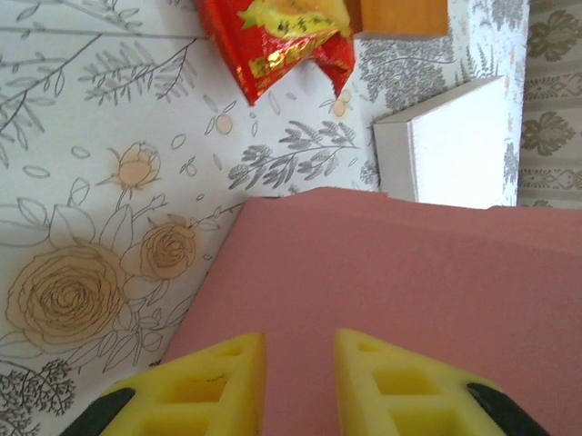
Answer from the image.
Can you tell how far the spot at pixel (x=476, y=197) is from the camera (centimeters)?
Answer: 34.2
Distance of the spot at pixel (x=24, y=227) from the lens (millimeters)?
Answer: 122
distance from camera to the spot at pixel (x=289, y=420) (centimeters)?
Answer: 10.8
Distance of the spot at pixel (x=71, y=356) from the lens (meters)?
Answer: 0.137
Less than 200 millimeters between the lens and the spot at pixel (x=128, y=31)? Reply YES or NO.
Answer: YES
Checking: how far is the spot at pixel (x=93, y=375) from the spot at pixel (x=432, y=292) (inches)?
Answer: 5.4
